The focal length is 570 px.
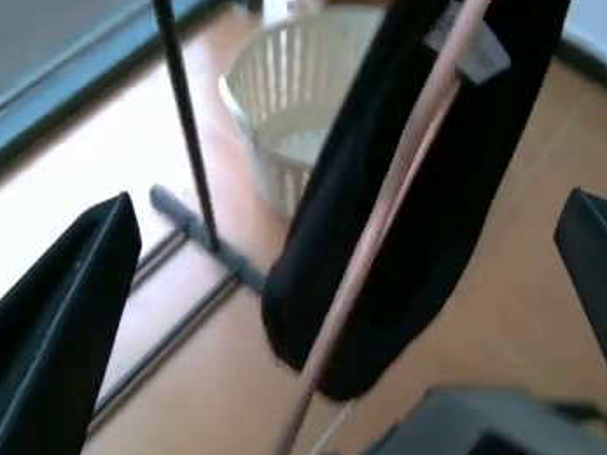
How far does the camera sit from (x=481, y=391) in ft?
3.109

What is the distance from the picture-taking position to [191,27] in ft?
5.366

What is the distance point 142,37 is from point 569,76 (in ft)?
3.911

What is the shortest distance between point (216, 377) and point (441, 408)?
0.481m

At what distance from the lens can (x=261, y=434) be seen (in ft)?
3.697

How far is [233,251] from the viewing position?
1277 mm

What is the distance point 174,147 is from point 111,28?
37.1 centimetres

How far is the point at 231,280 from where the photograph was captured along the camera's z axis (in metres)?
1.263

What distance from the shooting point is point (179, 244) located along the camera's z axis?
1311mm

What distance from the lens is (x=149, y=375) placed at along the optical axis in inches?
46.47

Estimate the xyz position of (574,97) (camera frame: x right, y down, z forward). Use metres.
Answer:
(0.751, -0.361, 1.567)

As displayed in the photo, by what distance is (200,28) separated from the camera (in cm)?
163.5

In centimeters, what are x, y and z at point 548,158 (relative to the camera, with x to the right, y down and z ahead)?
(63.5, -17.9, 146.7)

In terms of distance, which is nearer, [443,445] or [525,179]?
[443,445]

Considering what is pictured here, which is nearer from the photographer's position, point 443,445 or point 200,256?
point 443,445

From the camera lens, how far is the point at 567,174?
1443mm

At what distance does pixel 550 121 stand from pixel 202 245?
98.2 centimetres

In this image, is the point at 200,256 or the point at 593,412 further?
the point at 200,256

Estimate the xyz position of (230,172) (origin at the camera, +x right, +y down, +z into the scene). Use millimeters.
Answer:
(-182, -136, 1418)

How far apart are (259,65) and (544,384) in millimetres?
916

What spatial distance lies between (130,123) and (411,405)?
0.977 meters
